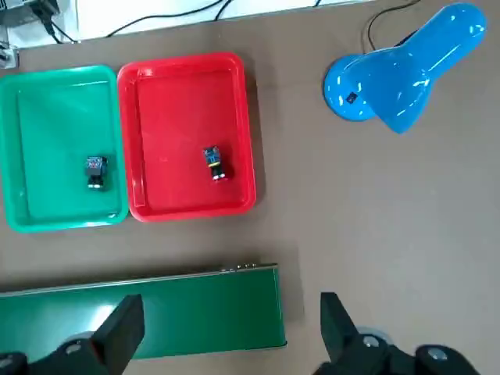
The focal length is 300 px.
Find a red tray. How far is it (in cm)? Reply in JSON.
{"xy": [183, 105], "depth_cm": 64.6}
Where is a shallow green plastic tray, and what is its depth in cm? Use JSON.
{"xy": [59, 117], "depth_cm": 65.4}
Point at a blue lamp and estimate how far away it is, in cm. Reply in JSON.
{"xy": [386, 83], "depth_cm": 33.7}
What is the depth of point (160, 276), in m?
0.653
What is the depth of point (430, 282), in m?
0.635
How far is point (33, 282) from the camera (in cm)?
66.0
